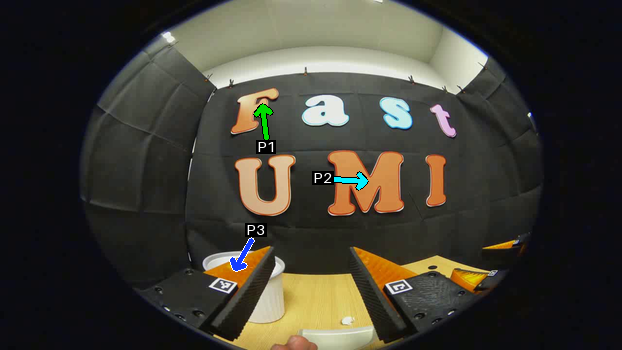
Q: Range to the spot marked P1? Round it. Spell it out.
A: sixty-nine centimetres
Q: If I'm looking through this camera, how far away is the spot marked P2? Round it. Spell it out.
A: fifty-nine centimetres
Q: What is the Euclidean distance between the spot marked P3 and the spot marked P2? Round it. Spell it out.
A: fifty-seven centimetres
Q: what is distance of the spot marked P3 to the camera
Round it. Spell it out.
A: nine centimetres
